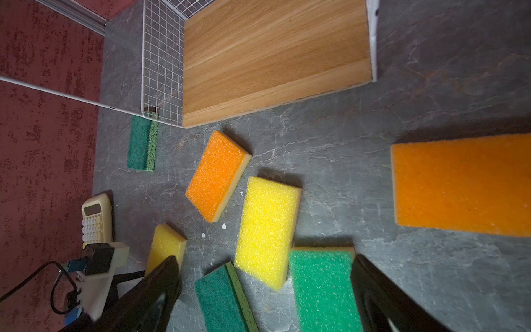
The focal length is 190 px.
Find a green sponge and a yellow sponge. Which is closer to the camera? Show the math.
Green sponge: pixel (224, 303), depth ≈ 25.6 cm
Yellow sponge: pixel (270, 212), depth ≈ 22.7 cm
Compare the depths: 22.7 < 25.6
Closer to the camera: yellow sponge
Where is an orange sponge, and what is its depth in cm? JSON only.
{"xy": [463, 181], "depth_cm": 14.6}
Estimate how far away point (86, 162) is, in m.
0.586
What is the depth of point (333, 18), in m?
0.209
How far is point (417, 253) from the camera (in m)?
0.172
